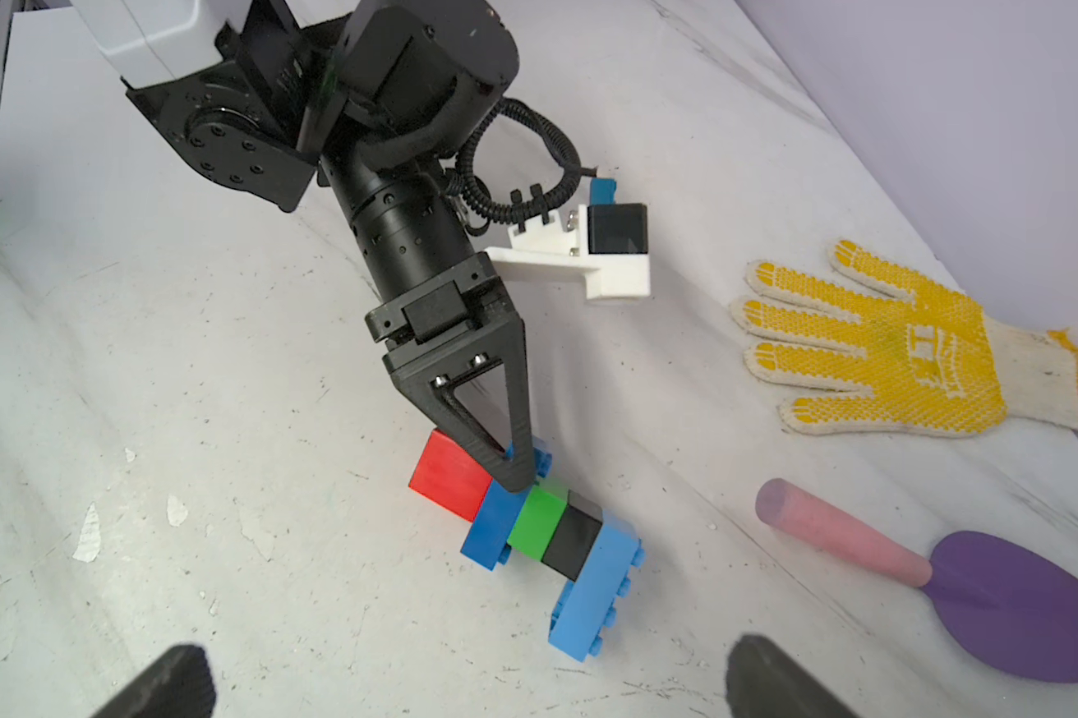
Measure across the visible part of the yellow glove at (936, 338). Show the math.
Actual size ~ 22.0 cm
Endpoints: (761, 336), (1069, 341)
Apparent size = sqrt((1069 - 761)**2 + (341 - 336)**2) = 308 px
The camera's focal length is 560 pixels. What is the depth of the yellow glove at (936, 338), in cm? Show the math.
Depth = focal length * actual size / apparent size = 560 * 22.0 / 308 = 40.0 cm
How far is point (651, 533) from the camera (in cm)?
33.2
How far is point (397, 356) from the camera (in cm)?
26.2
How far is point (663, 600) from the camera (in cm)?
31.5
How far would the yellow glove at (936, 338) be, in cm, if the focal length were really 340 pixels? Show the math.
Depth = focal length * actual size / apparent size = 340 * 22.0 / 308 = 24.3 cm
